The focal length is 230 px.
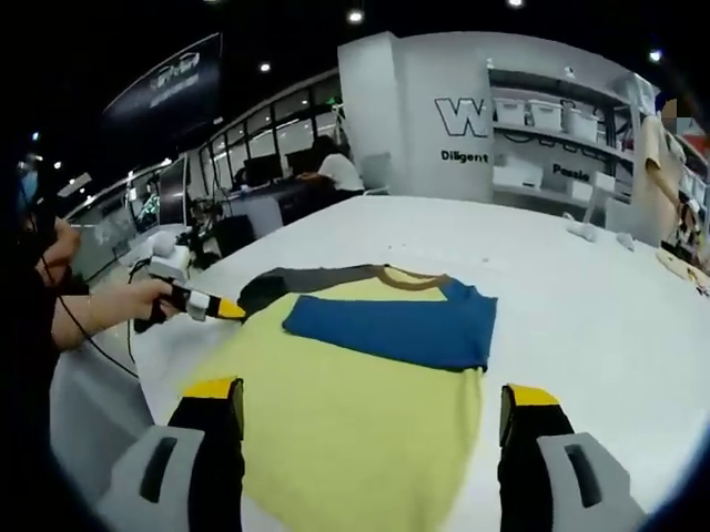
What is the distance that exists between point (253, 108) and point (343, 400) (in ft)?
16.853

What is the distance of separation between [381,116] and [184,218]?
2313 mm

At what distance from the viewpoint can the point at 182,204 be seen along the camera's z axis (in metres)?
0.521

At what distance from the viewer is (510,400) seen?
8.1 centimetres

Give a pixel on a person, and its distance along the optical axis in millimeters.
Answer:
(333, 172), 2055 millimeters

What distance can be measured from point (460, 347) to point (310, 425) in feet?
0.662

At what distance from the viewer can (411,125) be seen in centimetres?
224.8

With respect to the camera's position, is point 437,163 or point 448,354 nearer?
point 448,354

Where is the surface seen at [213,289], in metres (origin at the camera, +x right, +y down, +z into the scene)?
(-0.373, 0.029, 0.475)

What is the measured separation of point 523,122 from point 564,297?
74.69 inches

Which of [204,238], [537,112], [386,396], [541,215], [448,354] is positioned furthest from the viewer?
[204,238]

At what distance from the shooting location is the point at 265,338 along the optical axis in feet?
1.056

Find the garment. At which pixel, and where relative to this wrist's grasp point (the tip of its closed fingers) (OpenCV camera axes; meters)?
[366, 388], offset (-0.013, 0.068, 0.113)

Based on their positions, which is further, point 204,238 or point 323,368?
point 204,238

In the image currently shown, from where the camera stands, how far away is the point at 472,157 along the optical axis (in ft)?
7.014

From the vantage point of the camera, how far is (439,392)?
224mm

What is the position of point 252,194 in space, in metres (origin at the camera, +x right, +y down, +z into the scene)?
(-1.274, -0.917, 2.230)

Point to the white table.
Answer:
[578,299]

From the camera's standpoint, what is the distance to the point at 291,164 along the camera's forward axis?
3422 millimetres

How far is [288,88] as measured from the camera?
9.336 ft
